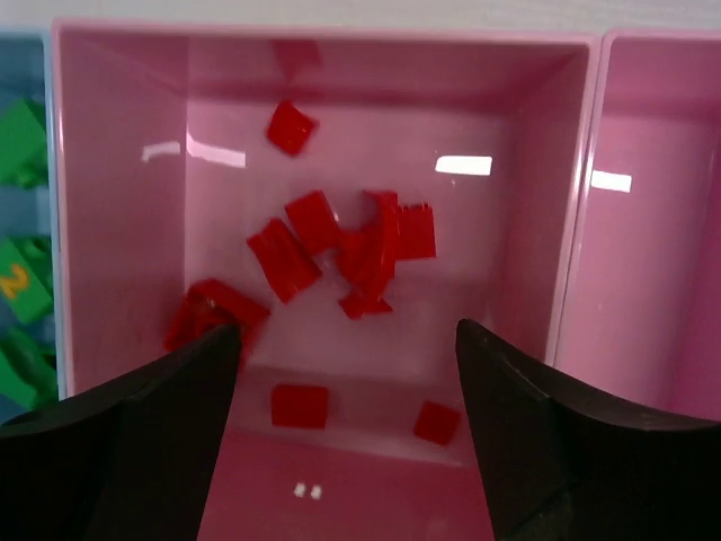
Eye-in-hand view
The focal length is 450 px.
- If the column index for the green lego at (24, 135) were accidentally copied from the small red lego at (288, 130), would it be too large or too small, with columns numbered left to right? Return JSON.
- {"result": "too large"}
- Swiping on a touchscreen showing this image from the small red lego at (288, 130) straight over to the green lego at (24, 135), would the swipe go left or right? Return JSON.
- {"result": "left"}
